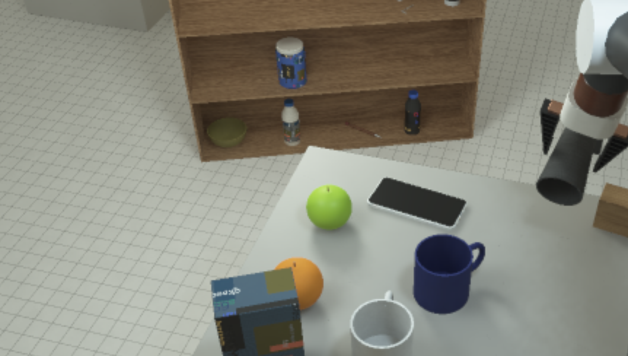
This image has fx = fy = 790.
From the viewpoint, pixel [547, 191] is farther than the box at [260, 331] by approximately 7.8 inches.
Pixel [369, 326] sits 42.9 inches from the camera.
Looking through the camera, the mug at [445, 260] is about 46.2 inches away.
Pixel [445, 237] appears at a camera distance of 45.0 inches.
